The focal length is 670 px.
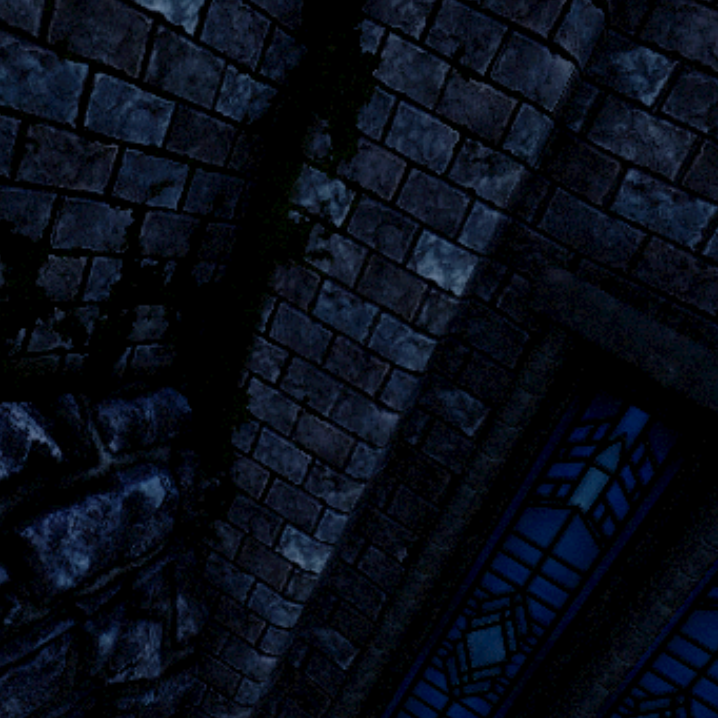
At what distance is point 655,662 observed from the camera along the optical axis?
125 inches

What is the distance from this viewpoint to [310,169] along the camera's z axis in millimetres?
2988

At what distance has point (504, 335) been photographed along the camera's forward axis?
9.87ft

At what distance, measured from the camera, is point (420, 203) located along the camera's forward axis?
111 inches

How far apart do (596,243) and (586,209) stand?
0.46 feet

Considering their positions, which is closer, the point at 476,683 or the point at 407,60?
the point at 407,60

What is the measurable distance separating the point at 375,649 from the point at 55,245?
2280 mm

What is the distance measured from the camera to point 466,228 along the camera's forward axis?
108 inches

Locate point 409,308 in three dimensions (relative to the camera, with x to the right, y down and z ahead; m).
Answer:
(0.23, -0.19, 2.87)

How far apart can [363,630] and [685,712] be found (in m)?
1.78

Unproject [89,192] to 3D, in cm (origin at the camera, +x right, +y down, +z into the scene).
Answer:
(-86, -51, 247)

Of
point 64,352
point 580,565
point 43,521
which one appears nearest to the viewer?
point 43,521

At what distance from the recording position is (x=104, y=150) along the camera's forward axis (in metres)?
2.45

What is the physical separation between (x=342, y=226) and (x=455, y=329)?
2.16 ft

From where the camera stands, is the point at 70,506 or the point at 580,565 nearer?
the point at 70,506

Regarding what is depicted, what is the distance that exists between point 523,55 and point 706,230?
3.16ft

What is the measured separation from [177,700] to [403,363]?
2.19m

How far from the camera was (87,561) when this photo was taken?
2669mm

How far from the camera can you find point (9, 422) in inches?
100

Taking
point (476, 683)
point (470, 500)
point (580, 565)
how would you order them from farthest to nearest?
point (476, 683) → point (580, 565) → point (470, 500)

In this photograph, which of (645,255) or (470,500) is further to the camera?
(470,500)

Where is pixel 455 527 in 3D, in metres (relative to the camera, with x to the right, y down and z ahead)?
(0.47, 0.81, 3.08)

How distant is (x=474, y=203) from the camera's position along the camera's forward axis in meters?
2.73
